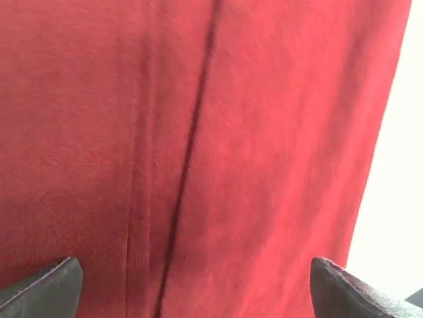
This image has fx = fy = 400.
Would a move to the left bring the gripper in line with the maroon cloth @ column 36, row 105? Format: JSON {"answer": true}
